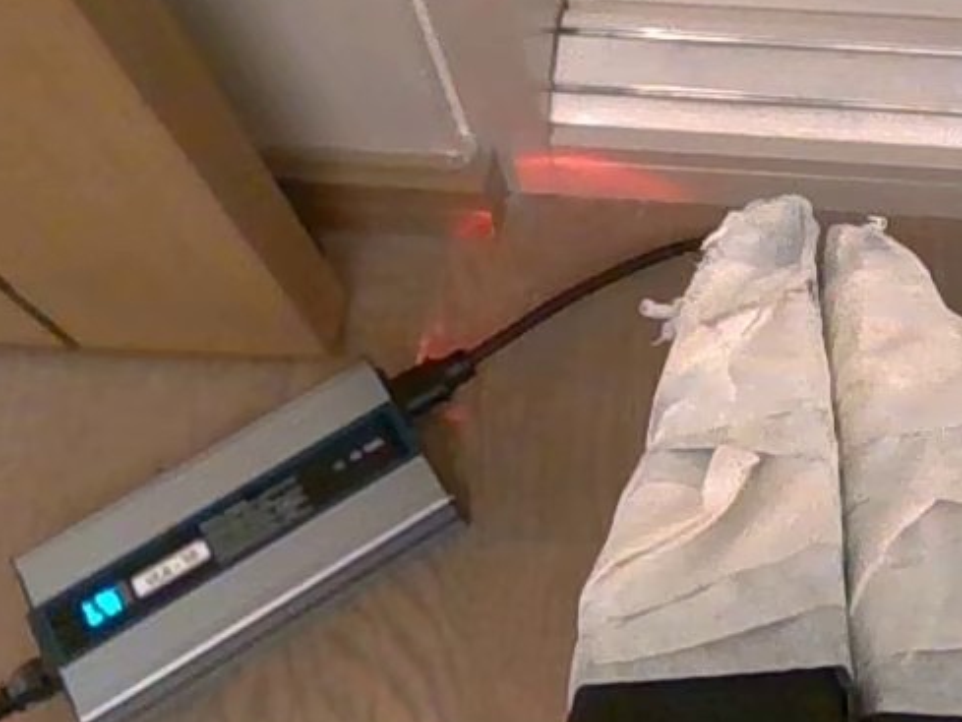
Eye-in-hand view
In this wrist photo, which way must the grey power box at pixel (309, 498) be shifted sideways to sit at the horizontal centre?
right
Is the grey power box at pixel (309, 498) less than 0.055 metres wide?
nope
